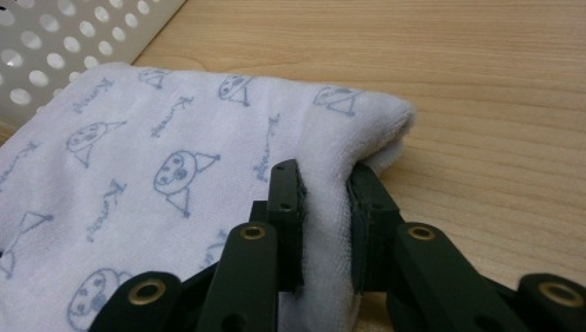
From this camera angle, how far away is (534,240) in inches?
3.63

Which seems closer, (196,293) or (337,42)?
(196,293)

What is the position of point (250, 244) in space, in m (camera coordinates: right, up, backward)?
(-0.009, -0.017, -0.064)

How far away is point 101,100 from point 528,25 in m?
0.212

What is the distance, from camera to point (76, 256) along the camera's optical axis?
101mm

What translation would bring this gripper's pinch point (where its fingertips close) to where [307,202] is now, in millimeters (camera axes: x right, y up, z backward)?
(-5, -4, 28)

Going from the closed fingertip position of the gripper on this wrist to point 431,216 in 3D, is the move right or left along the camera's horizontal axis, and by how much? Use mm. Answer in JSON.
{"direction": "right", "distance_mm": 40}

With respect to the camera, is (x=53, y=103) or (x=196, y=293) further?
(x=53, y=103)

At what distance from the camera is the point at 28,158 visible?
0.442 feet

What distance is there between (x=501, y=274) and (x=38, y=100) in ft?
0.827

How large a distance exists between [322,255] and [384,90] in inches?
3.61

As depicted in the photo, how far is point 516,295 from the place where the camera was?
5.7 centimetres

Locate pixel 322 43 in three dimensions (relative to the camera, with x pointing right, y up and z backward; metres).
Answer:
(0.017, 0.070, -0.172)

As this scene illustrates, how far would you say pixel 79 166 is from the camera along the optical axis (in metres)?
0.126

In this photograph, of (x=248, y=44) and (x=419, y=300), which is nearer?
(x=419, y=300)

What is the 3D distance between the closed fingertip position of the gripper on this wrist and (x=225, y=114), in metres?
0.045

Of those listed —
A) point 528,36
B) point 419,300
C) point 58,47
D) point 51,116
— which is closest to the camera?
point 419,300

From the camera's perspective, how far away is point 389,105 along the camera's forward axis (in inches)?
3.41

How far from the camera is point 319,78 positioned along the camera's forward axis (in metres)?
0.158

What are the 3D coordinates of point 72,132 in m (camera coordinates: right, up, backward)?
(-0.108, 0.016, -0.146)

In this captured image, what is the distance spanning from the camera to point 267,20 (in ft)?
0.662

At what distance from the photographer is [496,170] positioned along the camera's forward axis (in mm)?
106

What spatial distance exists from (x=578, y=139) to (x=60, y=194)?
0.194m

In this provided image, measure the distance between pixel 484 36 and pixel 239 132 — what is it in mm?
121

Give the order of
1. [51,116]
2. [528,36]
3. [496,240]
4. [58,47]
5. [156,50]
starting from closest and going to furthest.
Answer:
[496,240], [528,36], [51,116], [58,47], [156,50]

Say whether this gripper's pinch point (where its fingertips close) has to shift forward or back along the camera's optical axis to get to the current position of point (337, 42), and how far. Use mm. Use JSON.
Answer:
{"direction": "forward", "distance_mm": 56}

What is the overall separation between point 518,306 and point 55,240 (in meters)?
0.138
